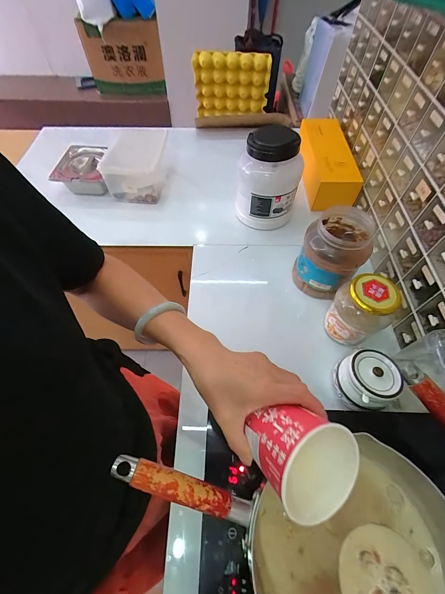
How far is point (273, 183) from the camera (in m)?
0.605
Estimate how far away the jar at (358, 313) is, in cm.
50.7
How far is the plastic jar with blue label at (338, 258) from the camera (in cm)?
57.7
